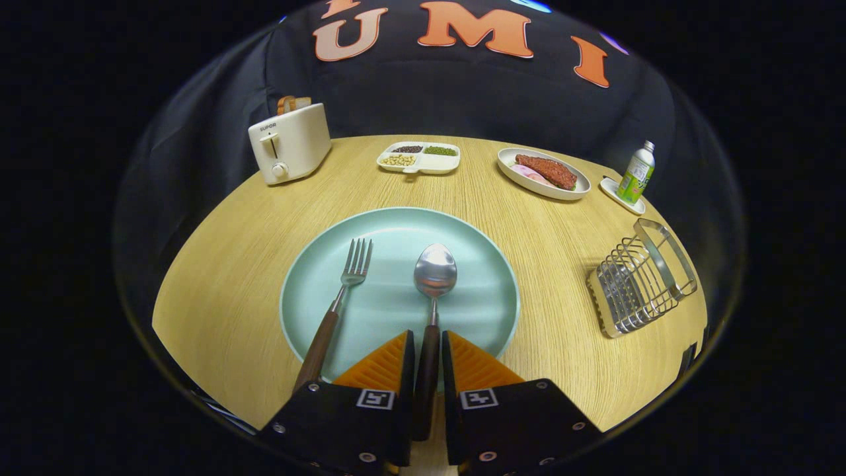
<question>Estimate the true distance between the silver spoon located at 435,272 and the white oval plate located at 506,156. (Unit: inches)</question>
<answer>~14.4 inches</answer>
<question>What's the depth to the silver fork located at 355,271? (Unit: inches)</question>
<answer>~7.8 inches</answer>
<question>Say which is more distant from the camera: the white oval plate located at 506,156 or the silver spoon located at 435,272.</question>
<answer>the white oval plate</answer>
